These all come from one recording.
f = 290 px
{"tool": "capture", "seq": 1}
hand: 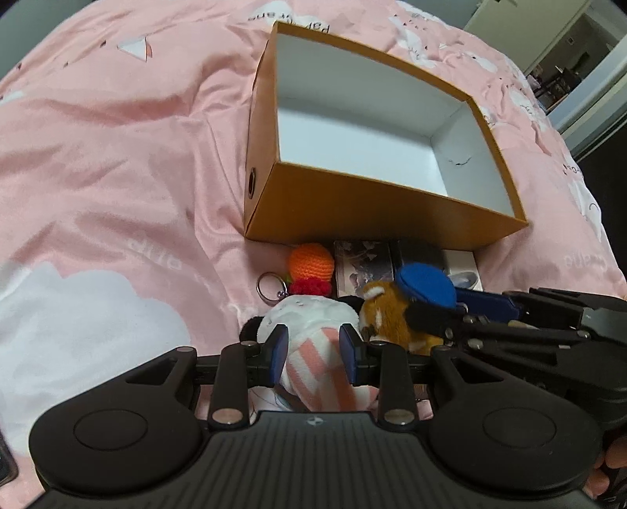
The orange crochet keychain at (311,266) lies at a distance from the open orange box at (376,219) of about 0.07 meters.
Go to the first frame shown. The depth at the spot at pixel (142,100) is 0.21 meters.
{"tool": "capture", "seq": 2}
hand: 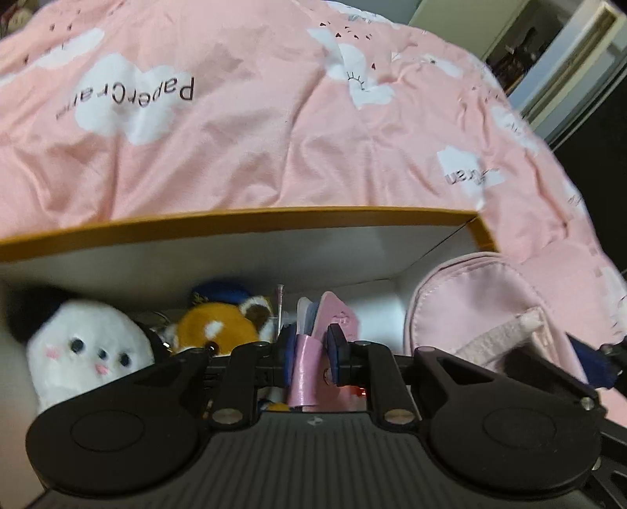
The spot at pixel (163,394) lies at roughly 0.06 meters from the camera.
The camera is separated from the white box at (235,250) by 0.13 meters.
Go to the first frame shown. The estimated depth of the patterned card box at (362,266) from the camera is 0.27 meters.
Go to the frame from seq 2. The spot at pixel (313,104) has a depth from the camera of 0.28 meters.
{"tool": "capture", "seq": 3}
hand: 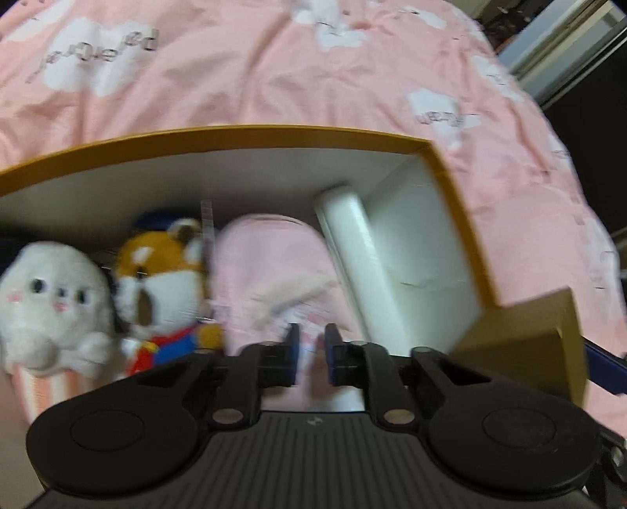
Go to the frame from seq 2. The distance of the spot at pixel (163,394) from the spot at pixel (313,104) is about 0.30 meters.
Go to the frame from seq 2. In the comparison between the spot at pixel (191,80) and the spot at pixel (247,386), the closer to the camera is the spot at pixel (247,386).
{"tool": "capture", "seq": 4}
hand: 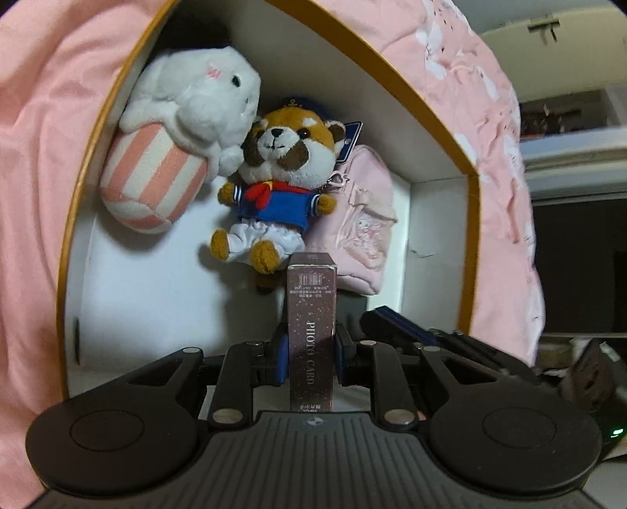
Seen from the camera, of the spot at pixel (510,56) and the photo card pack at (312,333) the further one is the spot at pixel (510,56).
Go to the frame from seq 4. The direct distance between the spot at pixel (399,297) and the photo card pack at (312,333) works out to 0.19 meters.
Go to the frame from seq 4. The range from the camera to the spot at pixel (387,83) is 0.15 meters.
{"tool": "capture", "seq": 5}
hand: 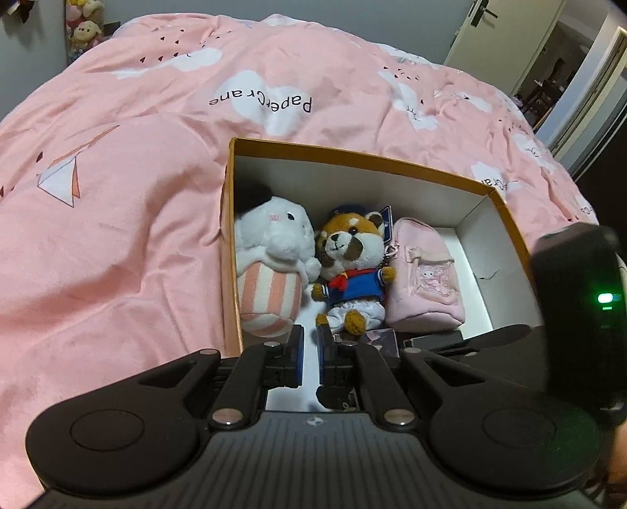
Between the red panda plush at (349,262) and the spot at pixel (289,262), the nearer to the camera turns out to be the spot at pixel (289,262).
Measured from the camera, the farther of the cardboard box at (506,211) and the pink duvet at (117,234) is the cardboard box.
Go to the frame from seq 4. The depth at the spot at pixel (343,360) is 0.10 meters.
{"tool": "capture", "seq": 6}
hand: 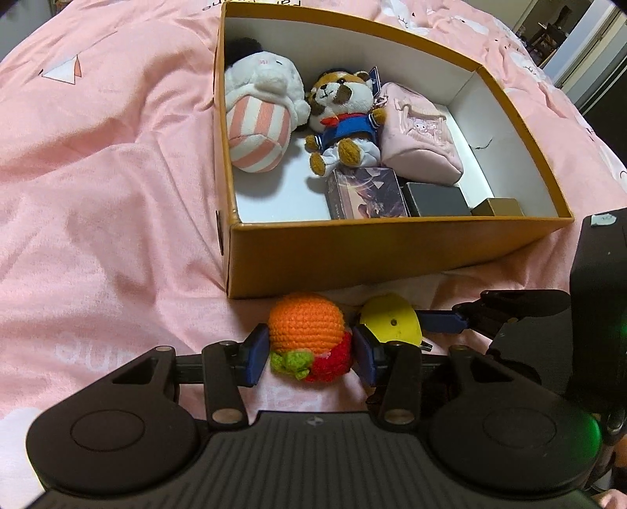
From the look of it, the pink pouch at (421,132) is 0.23 meters from the camera.
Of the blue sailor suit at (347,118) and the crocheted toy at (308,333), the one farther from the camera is the blue sailor suit.
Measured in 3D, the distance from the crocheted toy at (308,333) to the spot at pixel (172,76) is 0.27 meters.
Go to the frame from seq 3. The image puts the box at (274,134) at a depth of 0.12 meters.
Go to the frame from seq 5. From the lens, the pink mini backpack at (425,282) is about 0.25 meters away.
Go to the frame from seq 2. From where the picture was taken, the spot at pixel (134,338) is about 0.12 meters away.
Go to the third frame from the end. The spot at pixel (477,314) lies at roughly 0.25 meters from the camera.
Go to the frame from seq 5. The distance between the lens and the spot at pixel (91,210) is 0.18 meters.
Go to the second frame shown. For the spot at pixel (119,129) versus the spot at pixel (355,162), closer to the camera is the spot at pixel (119,129).
